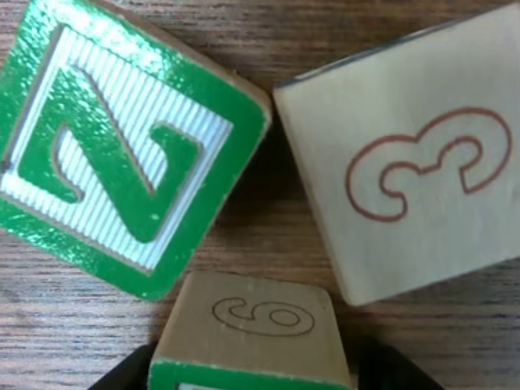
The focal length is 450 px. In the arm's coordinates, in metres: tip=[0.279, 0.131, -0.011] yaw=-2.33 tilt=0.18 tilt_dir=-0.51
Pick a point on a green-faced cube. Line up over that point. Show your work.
Green-faced cube: at (121, 132)
Spot straight below the gripper: (267, 361)
Offset right in the picture: about -0.016 m
Offset up in the picture: about 0.052 m
Picture right, in the arm's axes = (cos(yaw), sin(yaw)) = (cos(-2.33), sin(-2.33)) = (-0.688, -0.725)
Picture up, in the arm's axes = (-sin(yaw), cos(yaw)) = (0.725, -0.688)
Move = offset right * picture right + offset up * picture up = -0.016 * (-0.688, -0.725) + 0.052 * (0.725, -0.688) = (0.049, -0.024) m
Goal = tip + move = (0.279, 0.131) + (0.049, -0.024) = (0.328, 0.107) m
Distance to move = sqrt(0.049^2 + (-0.024)^2) = 0.055 m
Already lined up (within 0.02 m)? 0.055 >= 0.02, so no
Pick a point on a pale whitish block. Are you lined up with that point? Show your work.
Pale whitish block: at (413, 120)
Spot straight below the gripper: (267, 361)
Offset right in the picture: about 0.018 m
Offset up in the picture: about 0.055 m
Picture right, in the arm's axes = (cos(yaw), sin(yaw)) = (cos(-2.33), sin(-2.33)) = (-0.688, -0.725)
Picture up, in the arm's axes = (-sin(yaw), cos(yaw)) = (0.725, -0.688)
Move = offset right * picture right + offset up * picture up = 0.018 * (-0.688, -0.725) + 0.055 * (0.725, -0.688) = (0.027, -0.051) m
Goal = tip + move = (0.279, 0.131) + (0.027, -0.051) = (0.306, 0.080) m
Distance to move = sqrt(0.027^2 + (-0.051)^2) = 0.058 m
Lined up (within 0.02 m)? 0.058 >= 0.02, so no
